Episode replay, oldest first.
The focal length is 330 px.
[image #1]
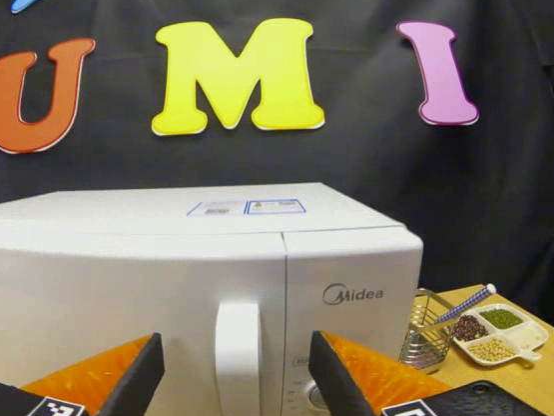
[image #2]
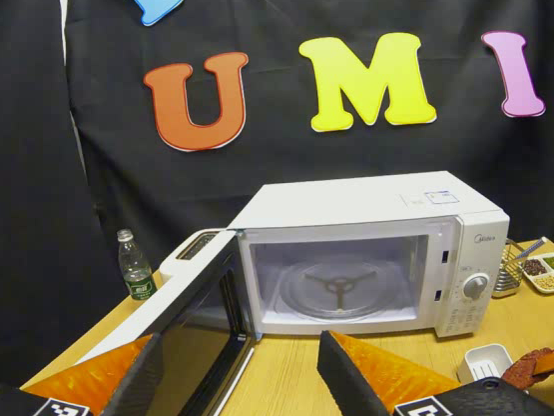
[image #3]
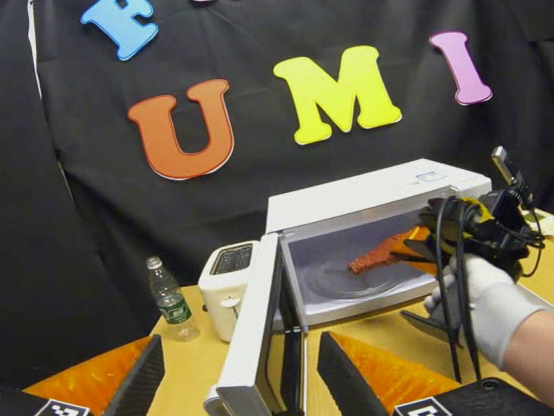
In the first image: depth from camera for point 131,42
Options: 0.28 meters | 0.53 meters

0.53 meters

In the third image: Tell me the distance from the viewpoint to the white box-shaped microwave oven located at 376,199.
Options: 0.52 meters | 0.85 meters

0.52 meters

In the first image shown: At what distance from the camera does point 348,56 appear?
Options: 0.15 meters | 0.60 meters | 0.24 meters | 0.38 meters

0.60 meters

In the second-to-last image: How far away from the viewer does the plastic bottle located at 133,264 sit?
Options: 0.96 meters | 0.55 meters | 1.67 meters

0.55 meters

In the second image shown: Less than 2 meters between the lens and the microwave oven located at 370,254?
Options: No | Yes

Yes

